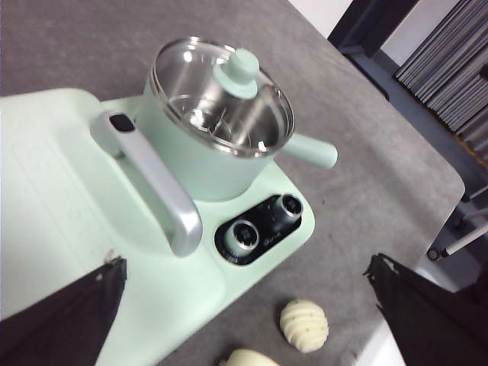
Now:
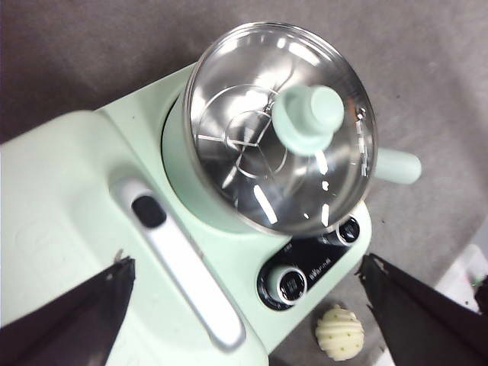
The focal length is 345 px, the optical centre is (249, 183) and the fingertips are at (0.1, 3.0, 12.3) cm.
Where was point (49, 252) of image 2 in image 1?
[37, 159]
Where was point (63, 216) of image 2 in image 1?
[51, 140]
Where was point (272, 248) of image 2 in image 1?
[227, 215]
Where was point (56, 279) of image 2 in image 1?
[39, 176]
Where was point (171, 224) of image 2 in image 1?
[138, 133]
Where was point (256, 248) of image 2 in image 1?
[214, 212]
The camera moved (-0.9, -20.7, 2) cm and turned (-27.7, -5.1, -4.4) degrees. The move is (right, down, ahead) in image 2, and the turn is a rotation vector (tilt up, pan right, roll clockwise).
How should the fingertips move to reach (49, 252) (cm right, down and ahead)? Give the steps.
Same point in image 1: (37, 159)
Lens distortion: small
Without the rotation = (37, 159) rotated by (27.7, 5.1, 4.4) degrees = (54, -42)
Parallax in y = -42 − 252 = -294 px
Pixels from centre = -42 − 183 = -225 px
Depth = (focal length × move down − pixels from centre × move ahead) ÷ parallax = (345 × (-20.7) − (-225) × 2) ÷ (-294) = (-7141.5 − (-450)) ÷ (-294) = -6691.5 ÷ (-294) = 22.8 cm
Right of the camera = (x − centre x) × depth ÷ focal length = (49 − 249) × 22.8 ÷ 345 = -13.2 cm
Down from the camera = (y − centre y) × depth ÷ focal length = (252 − 183) × 22.8 ÷ 345 = 4.6 cm
From the fingertips = (right, down, depth) − fingertips = (-13.2, 4.6, 22.8) − (0.1, 3.0, 12.3) = (-13.3, 1.6, 10.5) cm
Between the fingers? no
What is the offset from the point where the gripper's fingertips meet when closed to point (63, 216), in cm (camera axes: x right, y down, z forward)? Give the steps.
Same point in image 1: (51, 140)
Lens distortion: small
Without the rotation = (51, 140) rotated by (27.7, 5.1, 4.4) degrees = (65, -67)
Parallax in y = -67 − 216 = -283 px
Pixels from centre = -67 − 183 = -250 px
Depth = (focal length × move down − pixels from centre × move ahead) ÷ parallax = (345 × (-20.7) − (-250) × 2) ÷ (-283) = (-7141.5 − (-500)) ÷ (-283) = -6641.5 ÷ (-283) = 23.5 cm
Right of the camera = (x − centre x) × depth ÷ focal length = (63 − 249) × 23.5 ÷ 345 = -12.7 cm
Down from the camera = (y − centre y) × depth ÷ focal length = (216 − 183) × 23.5 ÷ 345 = 2.2 cm
From the fingertips = (right, down, depth) − fingertips = (-12.7, 2.2, 23.5) − (0.1, 3.0, 12.3) = (-12.8, -0.8, 11.2) cm
Between the fingers? no
